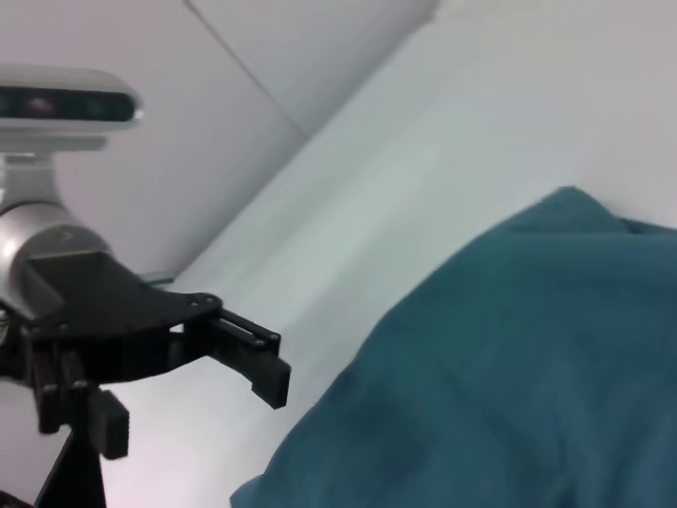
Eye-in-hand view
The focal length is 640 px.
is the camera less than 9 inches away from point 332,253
no

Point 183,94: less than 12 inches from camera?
no

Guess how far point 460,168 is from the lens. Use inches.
approx. 19.4 inches

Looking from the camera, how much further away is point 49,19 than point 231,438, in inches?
approx. 9.3 inches

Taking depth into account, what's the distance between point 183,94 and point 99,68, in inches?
approx. 3.8 inches

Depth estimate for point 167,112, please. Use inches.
approx. 30.3 inches

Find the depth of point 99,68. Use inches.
approx. 28.4 inches

